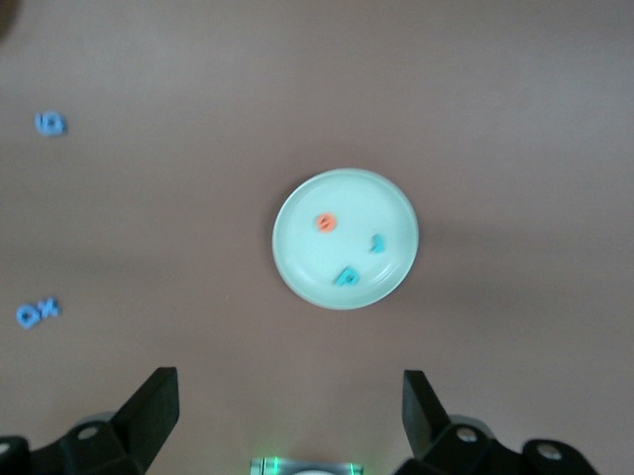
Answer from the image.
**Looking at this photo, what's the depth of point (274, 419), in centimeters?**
63.3 cm

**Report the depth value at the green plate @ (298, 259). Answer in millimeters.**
547 mm

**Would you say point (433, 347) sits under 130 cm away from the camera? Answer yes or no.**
Yes

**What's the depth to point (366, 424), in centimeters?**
63.8 cm

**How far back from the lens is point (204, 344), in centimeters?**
59.2 cm

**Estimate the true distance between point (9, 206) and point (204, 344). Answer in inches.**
13.2 in

